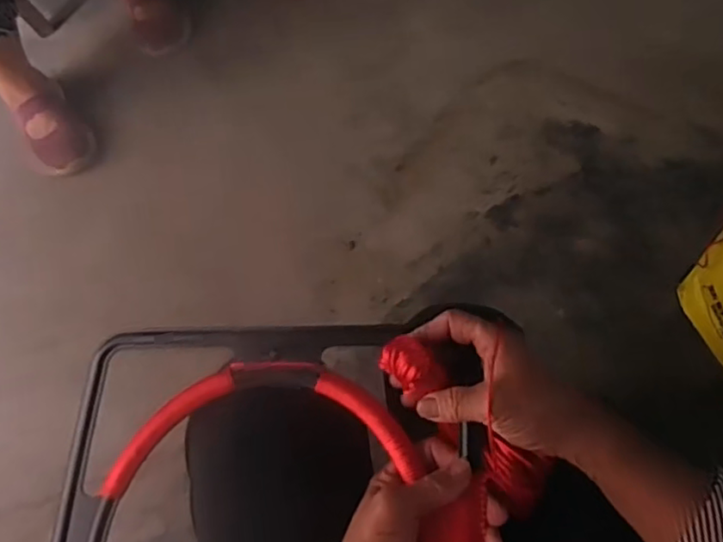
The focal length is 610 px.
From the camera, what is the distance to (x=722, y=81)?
0.904 meters

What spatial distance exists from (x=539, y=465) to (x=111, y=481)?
1.074 ft

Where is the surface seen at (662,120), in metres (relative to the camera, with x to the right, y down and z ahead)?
(0.516, -0.256, 0.945)

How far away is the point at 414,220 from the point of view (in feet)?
3.312

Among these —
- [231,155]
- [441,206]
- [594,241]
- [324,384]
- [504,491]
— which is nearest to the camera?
[504,491]

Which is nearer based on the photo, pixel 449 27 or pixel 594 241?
pixel 594 241

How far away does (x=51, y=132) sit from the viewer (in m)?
1.169

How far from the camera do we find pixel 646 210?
3.026 feet

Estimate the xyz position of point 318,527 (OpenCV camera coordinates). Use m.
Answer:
(-0.025, 0.180, 0.473)

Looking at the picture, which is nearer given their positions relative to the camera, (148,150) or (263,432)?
(263,432)

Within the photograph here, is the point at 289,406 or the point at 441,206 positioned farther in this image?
the point at 441,206

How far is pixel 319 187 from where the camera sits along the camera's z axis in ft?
3.499

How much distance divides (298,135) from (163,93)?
0.955 ft

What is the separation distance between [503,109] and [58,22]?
0.973m

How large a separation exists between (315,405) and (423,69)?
76.4cm

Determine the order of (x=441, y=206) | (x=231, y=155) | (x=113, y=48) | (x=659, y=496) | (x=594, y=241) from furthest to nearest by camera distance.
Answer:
(x=113, y=48) > (x=231, y=155) > (x=441, y=206) > (x=594, y=241) > (x=659, y=496)

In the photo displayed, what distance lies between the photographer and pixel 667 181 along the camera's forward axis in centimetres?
92.1

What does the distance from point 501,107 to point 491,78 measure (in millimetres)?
65

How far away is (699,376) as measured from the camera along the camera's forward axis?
822 mm

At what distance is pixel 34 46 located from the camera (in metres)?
1.309

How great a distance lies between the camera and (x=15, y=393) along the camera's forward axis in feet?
3.470

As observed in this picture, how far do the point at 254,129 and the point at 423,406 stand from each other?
809 millimetres

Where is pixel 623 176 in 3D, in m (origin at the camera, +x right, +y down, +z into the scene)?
(0.446, -0.160, 0.958)
